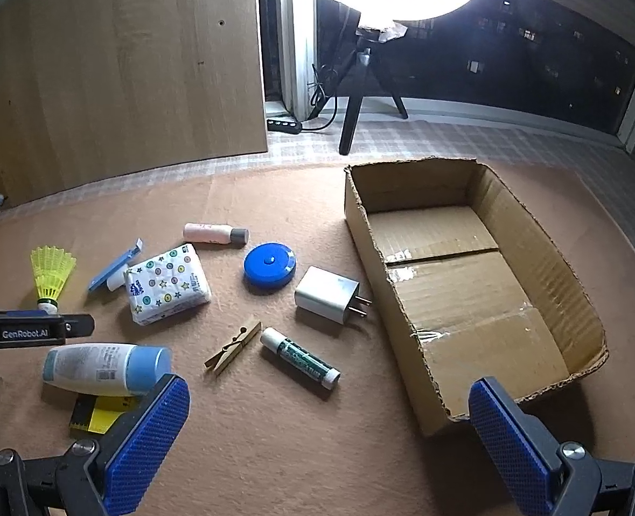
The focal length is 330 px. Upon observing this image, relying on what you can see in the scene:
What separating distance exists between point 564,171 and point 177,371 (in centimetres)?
64.9

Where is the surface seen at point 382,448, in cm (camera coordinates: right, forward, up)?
(4.6, 20.6, -13.6)

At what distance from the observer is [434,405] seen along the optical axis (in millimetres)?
178

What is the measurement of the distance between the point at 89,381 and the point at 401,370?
0.847 feet

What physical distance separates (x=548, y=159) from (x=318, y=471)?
62.1 centimetres

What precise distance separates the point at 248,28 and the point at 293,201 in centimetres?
25.5

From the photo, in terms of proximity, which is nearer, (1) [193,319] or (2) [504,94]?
(1) [193,319]

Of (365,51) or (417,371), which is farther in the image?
(365,51)

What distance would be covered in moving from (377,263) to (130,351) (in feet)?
0.69

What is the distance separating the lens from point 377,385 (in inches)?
9.49

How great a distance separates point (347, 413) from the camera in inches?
8.93

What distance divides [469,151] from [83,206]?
0.62 metres

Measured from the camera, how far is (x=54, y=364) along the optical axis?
22.3cm

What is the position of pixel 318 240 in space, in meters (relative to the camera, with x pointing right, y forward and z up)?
(0.001, 0.347, 0.018)

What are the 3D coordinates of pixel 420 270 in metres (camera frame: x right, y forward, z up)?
(0.100, 0.311, -0.012)

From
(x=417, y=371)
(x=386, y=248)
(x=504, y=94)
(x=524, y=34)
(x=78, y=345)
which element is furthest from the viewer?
(x=504, y=94)

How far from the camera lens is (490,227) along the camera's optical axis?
0.34m

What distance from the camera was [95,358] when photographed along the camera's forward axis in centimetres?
22.3

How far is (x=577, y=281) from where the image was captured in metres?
0.23

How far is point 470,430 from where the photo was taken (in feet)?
0.68

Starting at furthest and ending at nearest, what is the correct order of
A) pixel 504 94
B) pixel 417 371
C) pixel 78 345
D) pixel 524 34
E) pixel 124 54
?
pixel 504 94, pixel 524 34, pixel 124 54, pixel 78 345, pixel 417 371

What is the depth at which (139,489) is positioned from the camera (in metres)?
0.06

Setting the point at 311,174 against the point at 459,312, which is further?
the point at 311,174
